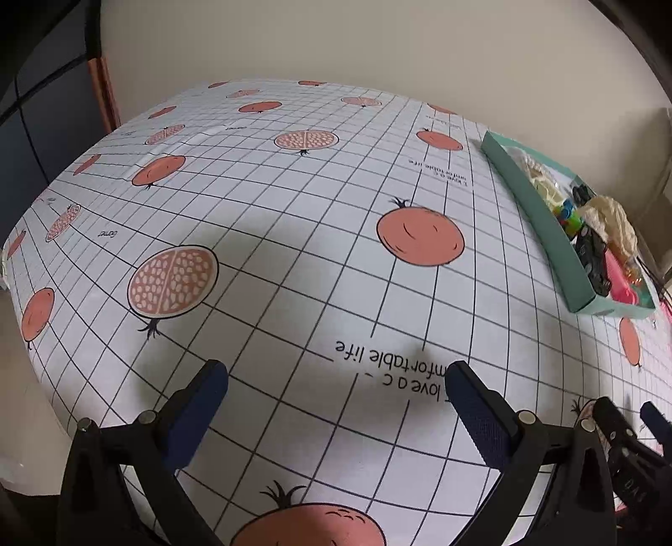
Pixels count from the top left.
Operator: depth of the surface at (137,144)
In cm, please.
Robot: 27.7
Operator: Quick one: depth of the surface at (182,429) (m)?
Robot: 0.063
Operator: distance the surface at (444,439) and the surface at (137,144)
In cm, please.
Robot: 51.6
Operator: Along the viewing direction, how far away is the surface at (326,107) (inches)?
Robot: 13.1
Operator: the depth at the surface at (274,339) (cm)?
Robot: 12.8
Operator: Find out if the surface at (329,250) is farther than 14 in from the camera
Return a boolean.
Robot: False
